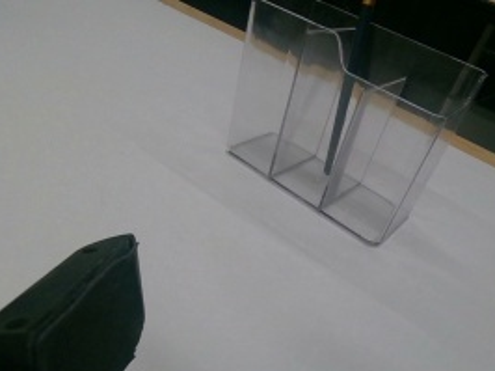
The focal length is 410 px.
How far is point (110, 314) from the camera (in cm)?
7.4
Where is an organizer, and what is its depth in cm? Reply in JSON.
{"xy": [415, 86], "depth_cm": 24.7}
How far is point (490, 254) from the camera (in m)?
0.271
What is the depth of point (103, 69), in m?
0.339
